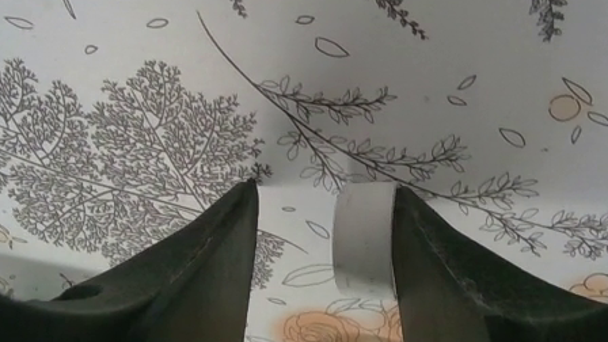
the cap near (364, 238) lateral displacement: 0.011 meters to the right
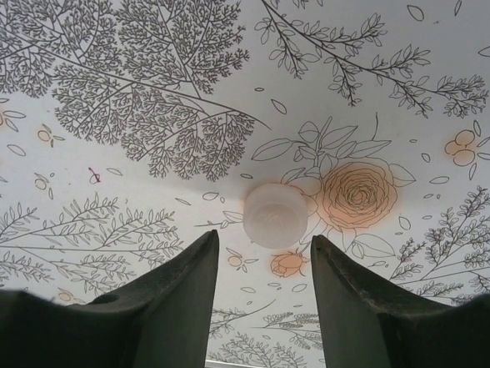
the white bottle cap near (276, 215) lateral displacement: 0.006 meters to the right
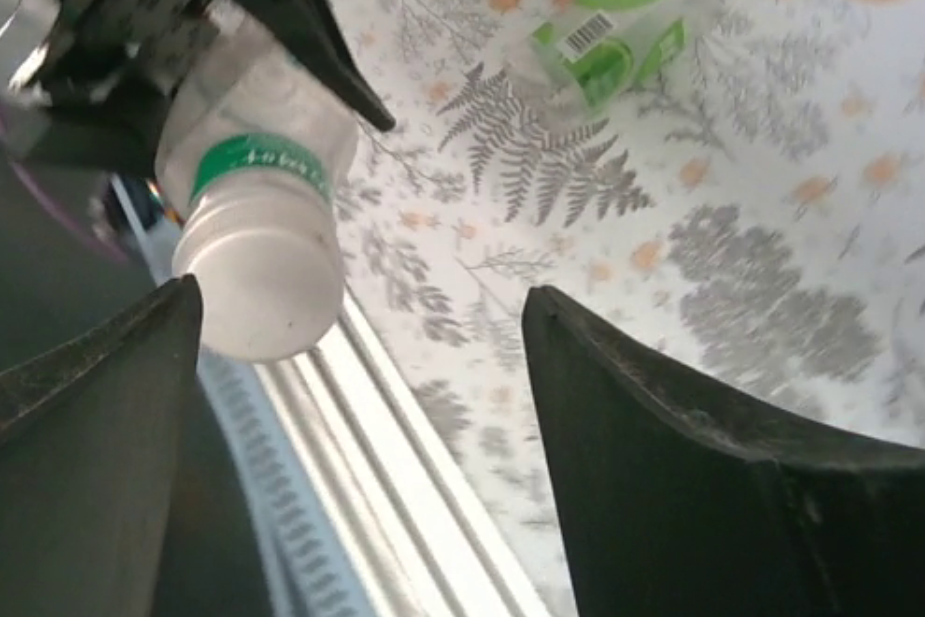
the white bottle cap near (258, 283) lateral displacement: 0.024 meters to the left
